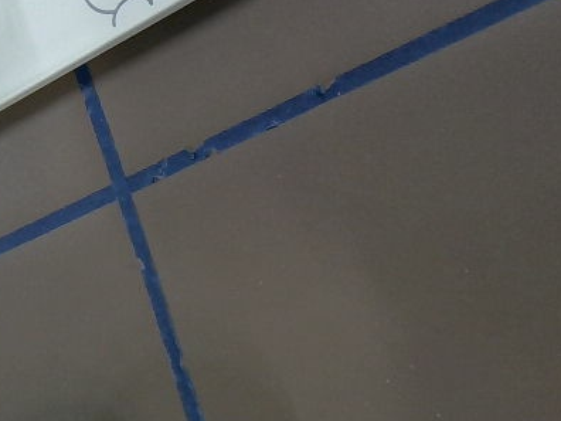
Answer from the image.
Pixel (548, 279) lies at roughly 292 mm from the camera.
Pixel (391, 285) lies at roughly 318 mm from the camera.
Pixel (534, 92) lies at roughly 292 mm from the camera.
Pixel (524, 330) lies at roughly 297 mm from the camera.
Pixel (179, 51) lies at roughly 359 mm from the camera.
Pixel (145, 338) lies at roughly 370 mm from the camera.
